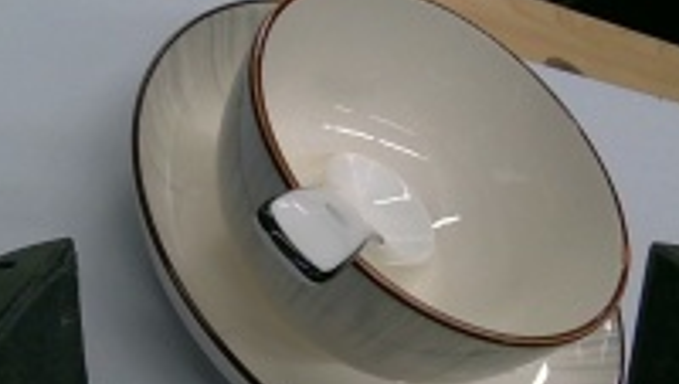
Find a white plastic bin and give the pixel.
Not in the image.
